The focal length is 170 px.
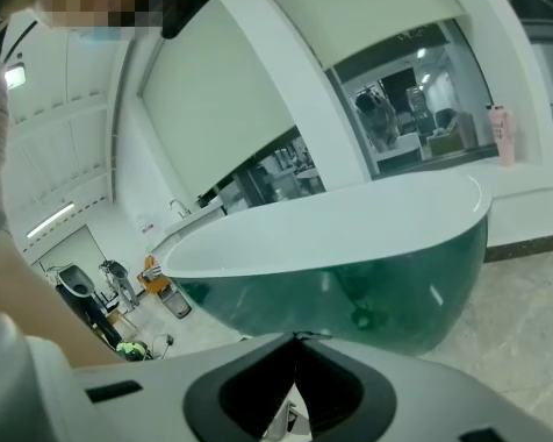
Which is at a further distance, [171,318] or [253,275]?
[171,318]

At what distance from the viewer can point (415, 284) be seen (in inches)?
9.41

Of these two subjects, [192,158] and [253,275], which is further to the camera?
[192,158]

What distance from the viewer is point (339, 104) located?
75.6 cm

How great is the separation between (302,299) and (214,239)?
80.3cm

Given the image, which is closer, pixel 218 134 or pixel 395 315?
pixel 395 315

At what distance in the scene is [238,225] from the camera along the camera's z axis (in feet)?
3.58

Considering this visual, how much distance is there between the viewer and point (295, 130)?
1026 millimetres

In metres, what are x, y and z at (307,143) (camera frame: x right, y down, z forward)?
(0.144, -0.380, 0.830)

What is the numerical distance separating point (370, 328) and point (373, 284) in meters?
0.15

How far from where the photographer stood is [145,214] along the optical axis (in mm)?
2382

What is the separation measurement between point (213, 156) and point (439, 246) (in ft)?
5.14

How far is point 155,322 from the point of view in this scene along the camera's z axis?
184.7cm

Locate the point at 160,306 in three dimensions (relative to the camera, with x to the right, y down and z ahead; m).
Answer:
(-1.839, 1.262, 2.306)

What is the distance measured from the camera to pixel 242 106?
1078 millimetres

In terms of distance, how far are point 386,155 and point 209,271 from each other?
3.618 ft

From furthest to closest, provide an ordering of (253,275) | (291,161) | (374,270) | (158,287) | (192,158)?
(158,287)
(192,158)
(291,161)
(253,275)
(374,270)

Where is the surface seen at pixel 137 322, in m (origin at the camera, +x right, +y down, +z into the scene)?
(-2.278, 1.523, 2.158)

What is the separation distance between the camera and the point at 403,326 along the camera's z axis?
0.29 m

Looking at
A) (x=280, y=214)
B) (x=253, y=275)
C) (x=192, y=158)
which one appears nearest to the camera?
(x=253, y=275)

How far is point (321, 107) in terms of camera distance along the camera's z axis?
2.367ft

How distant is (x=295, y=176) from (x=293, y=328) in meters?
1.10

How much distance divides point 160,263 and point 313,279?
1.83 m
